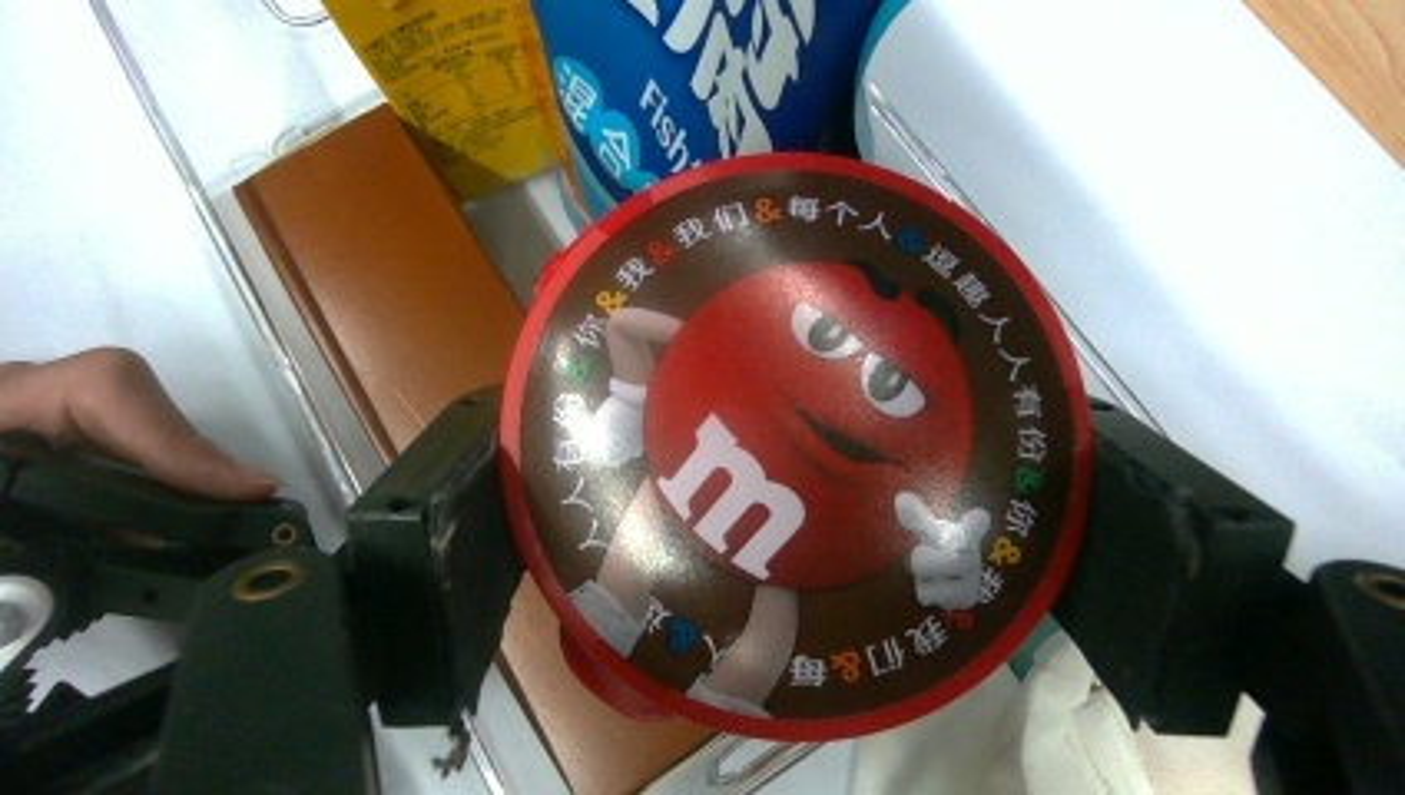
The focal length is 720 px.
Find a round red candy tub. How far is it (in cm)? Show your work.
Location: (796, 438)
Edges: (502, 447), (1091, 447)
Size in the image = 1091 - 502 = 589 px
Physical size ~ 6.6 cm
Depth = focal length * physical size / size in the image = 720 * 6.6 / 589 = 8.1 cm
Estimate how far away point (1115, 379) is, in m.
0.24
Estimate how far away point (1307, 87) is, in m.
0.26
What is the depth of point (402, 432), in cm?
17.4
